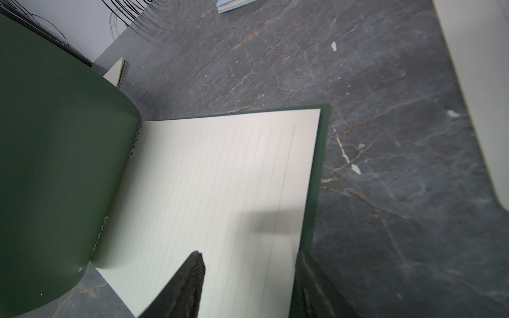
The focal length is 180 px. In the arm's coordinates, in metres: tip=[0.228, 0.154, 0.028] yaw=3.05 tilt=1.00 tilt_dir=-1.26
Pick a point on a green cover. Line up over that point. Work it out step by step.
Green cover: at (69, 120)
Where the gripper would land: (268, 257)
Error right in the image: about -0.163 m
Error up in the image: about 0.105 m
Image right, in the arm's axes = (cos(yaw), sin(yaw)) = (cos(3.05), sin(3.05)) = (-0.996, 0.091)
Image up, in the arm's axes = (-sin(yaw), cos(yaw)) = (-0.091, -0.996)
Move = error right * image right + error up * image up = -0.163 * (-0.996, 0.091) + 0.105 * (-0.091, -0.996) = (0.153, -0.119) m
New position = tip + move = (0.228, 0.154) + (0.153, -0.119) = (0.381, 0.035) m
Length of the move = sqrt(0.153^2 + (-0.119)^2) = 0.194 m
Lined up to begin with (within 0.02 m)? 0.194 >= 0.02, so no
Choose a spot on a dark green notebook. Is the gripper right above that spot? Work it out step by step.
Dark green notebook: at (209, 184)
Where the gripper would land: (268, 257)
Error right in the image: about -0.053 m
Error up in the image: about 0.051 m
Image right, in the arm's axes = (cos(yaw), sin(yaw)) = (cos(3.05), sin(3.05)) = (-0.996, 0.091)
Image up, in the arm's axes = (-sin(yaw), cos(yaw)) = (-0.091, -0.996)
Move = error right * image right + error up * image up = -0.053 * (-0.996, 0.091) + 0.051 * (-0.091, -0.996) = (0.048, -0.056) m
New position = tip + move = (0.228, 0.154) + (0.048, -0.056) = (0.276, 0.098) m
Length of the move = sqrt(0.048^2 + (-0.056)^2) = 0.074 m
Lined up (within 0.02 m)? 0.074 >= 0.02, so no
